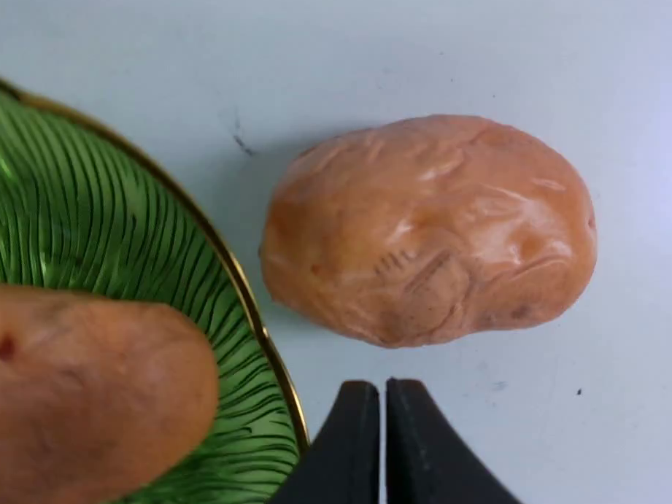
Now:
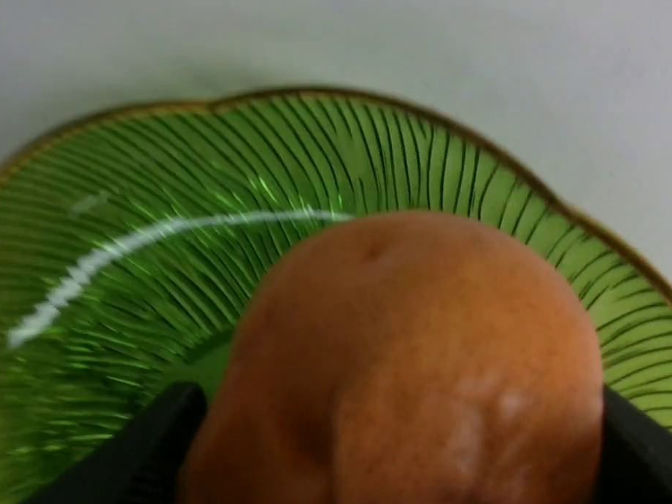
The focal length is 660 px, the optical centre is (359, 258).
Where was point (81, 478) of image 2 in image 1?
on the gripper
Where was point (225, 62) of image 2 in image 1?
out of view
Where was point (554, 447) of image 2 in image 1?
on the gripper
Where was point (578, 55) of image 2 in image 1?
out of view
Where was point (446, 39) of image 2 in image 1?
out of view
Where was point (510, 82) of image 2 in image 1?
out of view
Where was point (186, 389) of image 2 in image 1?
on the gripper
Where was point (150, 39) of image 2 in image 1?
out of view
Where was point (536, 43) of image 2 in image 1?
out of view
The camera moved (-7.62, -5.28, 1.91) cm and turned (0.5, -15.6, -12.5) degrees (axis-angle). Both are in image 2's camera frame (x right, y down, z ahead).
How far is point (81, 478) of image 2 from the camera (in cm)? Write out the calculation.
Match in image 1: it moves with the camera, so can't triangulate
Estimated depth: about 8.4 cm
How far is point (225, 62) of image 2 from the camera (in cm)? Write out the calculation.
Match in image 1: out of view, so can't triangulate
Estimated depth: about 23.7 cm
